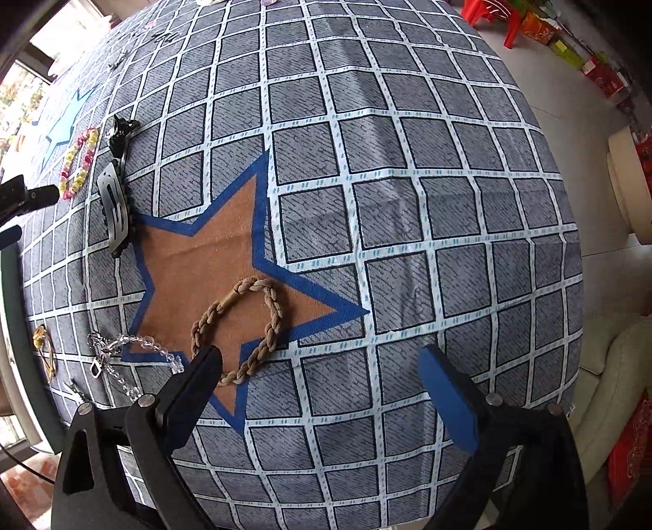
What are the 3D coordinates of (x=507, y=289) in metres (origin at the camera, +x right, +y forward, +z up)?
(0.115, 0.122, -0.006)

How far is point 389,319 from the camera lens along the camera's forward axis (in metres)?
0.123

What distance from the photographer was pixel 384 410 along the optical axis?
0.124 metres

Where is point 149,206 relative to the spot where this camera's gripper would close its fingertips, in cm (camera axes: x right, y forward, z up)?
(-11.1, 0.2, 8.3)

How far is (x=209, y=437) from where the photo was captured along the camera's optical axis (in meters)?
0.129

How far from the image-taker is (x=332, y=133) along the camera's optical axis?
4.99 inches

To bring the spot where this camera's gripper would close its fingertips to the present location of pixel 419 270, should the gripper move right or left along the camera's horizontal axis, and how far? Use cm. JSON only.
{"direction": "right", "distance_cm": 5.1}

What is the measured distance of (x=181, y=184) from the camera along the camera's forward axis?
130 millimetres

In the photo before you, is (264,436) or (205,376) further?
(264,436)

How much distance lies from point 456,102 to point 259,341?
0.669 feet

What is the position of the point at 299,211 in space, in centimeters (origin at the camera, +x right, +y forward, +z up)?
(-1.0, 12.6, 3.5)

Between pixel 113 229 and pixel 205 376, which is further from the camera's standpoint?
pixel 113 229

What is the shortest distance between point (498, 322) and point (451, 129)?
0.126m

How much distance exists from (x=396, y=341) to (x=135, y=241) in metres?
0.170

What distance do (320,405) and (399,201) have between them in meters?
0.118

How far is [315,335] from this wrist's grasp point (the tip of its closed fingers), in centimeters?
0.9

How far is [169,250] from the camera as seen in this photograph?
0.425 ft

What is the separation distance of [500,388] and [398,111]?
191 mm

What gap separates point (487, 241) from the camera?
12.3 centimetres

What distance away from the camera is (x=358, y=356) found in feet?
0.410

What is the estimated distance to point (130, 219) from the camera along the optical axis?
4.90 inches

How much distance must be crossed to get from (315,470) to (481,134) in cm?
25.0

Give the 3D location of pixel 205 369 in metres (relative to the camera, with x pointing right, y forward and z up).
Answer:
(-0.048, 0.094, -0.038)

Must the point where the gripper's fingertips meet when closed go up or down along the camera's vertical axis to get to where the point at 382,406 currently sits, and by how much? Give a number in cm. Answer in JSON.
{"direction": "down", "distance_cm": 3.5}

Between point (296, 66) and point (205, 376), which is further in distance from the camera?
point (296, 66)
